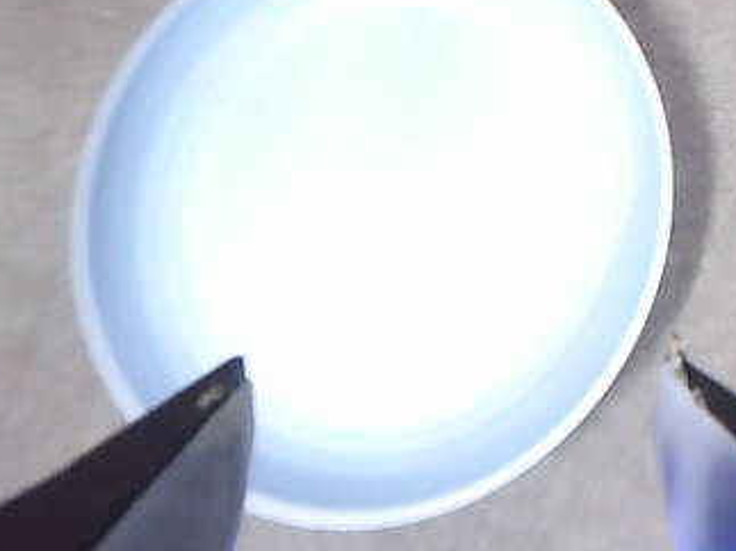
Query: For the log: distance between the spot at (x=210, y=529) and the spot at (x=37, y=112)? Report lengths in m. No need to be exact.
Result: Approx. 0.32 m.
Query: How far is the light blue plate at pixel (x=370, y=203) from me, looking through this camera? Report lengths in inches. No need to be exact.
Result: Approx. 14 in.
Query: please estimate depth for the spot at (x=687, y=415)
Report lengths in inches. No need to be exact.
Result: Approx. 5 in.
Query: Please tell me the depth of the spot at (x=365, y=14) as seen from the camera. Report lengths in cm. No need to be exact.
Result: Approx. 36 cm.
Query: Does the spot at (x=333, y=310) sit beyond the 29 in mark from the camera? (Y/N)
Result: N.
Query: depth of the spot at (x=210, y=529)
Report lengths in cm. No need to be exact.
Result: Approx. 12 cm.
